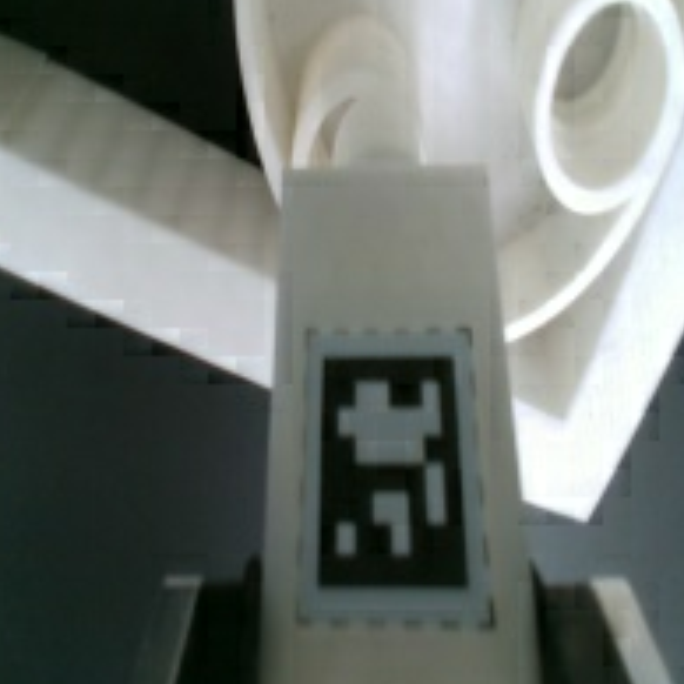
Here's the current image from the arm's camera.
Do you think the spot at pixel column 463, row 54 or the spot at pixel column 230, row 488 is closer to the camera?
spot at pixel column 463, row 54

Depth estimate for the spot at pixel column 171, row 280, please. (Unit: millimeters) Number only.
142

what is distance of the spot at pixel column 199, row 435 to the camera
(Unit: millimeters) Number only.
201

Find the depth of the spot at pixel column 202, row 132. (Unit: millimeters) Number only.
160

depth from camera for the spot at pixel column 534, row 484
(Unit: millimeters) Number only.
164

